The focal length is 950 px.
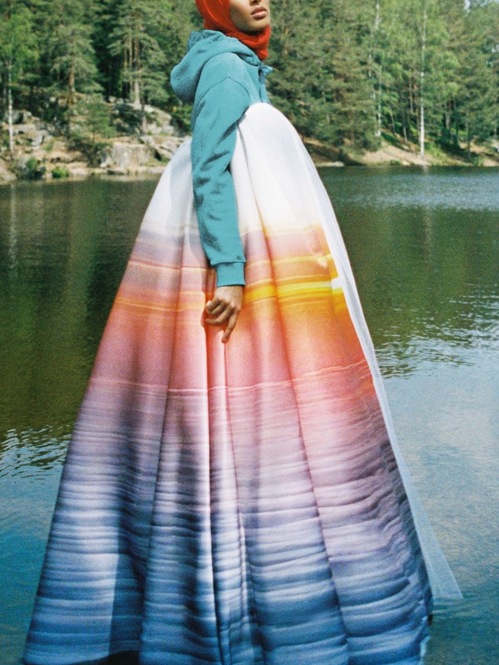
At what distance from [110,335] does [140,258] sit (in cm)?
26

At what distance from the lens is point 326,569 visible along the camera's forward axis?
9.17 feet

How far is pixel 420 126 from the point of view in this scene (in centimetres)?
7391

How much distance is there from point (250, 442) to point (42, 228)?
17.6 meters

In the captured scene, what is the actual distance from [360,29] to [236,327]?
72.1m

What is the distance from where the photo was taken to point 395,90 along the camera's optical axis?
76976 millimetres

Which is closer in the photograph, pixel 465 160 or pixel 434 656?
pixel 434 656

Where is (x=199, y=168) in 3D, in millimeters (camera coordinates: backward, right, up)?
(-2756, -147, 481)

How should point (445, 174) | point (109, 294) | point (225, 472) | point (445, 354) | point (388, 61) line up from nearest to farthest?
point (225, 472)
point (445, 354)
point (109, 294)
point (445, 174)
point (388, 61)

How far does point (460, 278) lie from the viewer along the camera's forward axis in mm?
11952

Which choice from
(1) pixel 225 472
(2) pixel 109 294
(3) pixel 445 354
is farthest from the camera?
(2) pixel 109 294

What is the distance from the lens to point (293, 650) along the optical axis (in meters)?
2.83

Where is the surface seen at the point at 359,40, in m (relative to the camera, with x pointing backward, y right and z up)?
(-70.55, 8.47, 22.39)

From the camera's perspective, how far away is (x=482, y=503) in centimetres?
434

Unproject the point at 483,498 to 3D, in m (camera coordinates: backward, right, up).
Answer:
(-4.40, 1.04, -0.72)

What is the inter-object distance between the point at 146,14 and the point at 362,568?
60113mm

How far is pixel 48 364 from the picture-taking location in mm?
7315

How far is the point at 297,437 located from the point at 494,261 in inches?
450

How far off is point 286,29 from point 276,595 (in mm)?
63524

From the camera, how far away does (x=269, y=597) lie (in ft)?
9.17

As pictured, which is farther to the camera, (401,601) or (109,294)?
(109,294)

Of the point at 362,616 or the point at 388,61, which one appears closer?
the point at 362,616

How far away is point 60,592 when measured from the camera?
301cm
